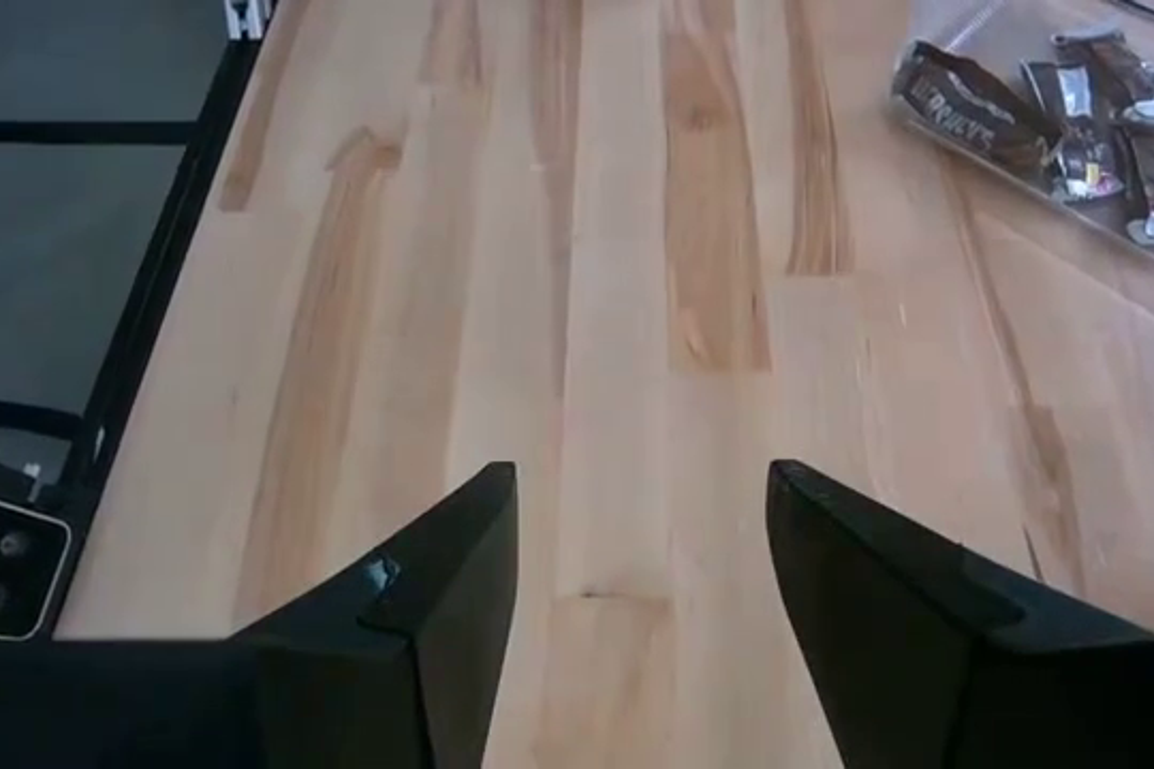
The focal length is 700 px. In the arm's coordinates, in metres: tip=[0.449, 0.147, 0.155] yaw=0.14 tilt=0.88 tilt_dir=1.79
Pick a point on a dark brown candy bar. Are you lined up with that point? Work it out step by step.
Dark brown candy bar: at (947, 88)
Where the gripper would land if lowered straight down: (668, 653)
Gap right in the image ≈ 0.143 m
Gap up in the image ≈ 0.243 m
Image right, in the arm's axes = (cos(yaw), sin(yaw)) = (cos(0.14), sin(0.14)) = (0.990, 0.140)
Image up, in the arm's axes = (-sin(yaw), cos(yaw)) = (-0.140, 0.990)
Move = gap right × image right + gap up × image up = 0.143 × (0.990, 0.140) + 0.243 × (-0.140, 0.990) = (0.108, 0.261) m
Target = tip + move = (0.449, 0.147) + (0.108, 0.261) = (0.557, 0.408) m
Distance to move = √(0.108² + 0.261²) = 0.282 m
Lined up (within 0.02 m)? 0.282 ≥ 0.02, so no
